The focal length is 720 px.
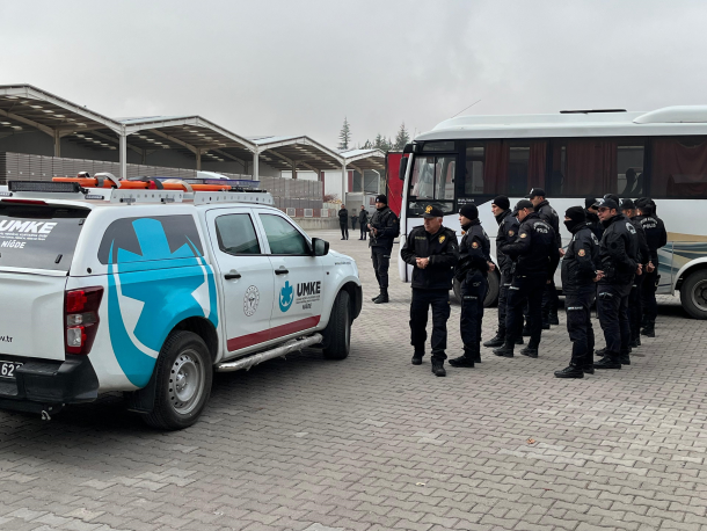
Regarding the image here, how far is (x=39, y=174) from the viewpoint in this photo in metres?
31.0

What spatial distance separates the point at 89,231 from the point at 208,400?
192 centimetres

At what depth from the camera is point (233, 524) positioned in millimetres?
4036

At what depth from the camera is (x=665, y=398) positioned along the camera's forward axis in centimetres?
701

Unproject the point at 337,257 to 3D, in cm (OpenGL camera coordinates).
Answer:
(-18, 9, -853)

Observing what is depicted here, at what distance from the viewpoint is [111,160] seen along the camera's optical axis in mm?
44094

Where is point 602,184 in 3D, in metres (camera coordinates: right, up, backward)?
(4.36, 1.41, -12.66)

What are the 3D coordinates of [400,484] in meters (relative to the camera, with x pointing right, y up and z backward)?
(0.30, -1.41, -4.67)

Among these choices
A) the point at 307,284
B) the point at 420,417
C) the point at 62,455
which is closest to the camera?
the point at 62,455

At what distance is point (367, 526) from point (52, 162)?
31.4m

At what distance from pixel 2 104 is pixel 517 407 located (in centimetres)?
2893

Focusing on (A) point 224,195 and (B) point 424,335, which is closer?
(A) point 224,195

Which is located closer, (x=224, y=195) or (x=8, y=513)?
(x=8, y=513)

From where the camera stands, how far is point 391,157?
2197 cm

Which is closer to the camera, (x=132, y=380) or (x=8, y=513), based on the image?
(x=8, y=513)

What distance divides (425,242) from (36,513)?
4806 mm

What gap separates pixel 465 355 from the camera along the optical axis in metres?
8.32

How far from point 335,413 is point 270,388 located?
3.55 feet

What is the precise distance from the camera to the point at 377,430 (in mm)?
5822

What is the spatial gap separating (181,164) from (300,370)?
42.4 metres

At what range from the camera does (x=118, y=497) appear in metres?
4.39

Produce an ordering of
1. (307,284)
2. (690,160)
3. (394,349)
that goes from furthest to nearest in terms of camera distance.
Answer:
(690,160)
(394,349)
(307,284)

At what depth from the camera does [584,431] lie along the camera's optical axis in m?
5.88
